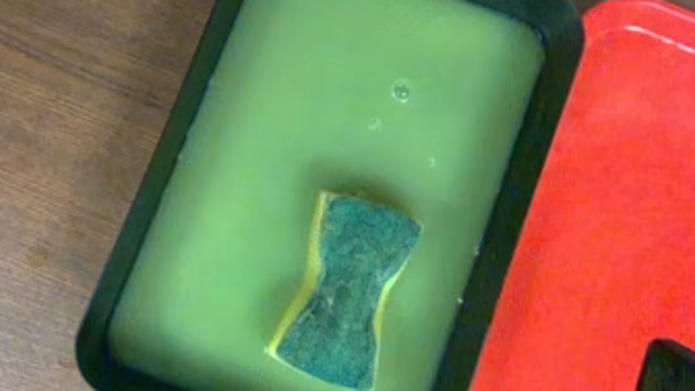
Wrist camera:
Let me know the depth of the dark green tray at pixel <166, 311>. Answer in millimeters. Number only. 354
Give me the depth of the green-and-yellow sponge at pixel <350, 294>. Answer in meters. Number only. 0.357
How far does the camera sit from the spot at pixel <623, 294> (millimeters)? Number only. 388
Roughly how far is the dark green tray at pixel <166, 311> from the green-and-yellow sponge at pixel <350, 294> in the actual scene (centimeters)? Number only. 9.7
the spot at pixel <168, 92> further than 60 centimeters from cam no
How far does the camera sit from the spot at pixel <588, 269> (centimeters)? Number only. 38.7
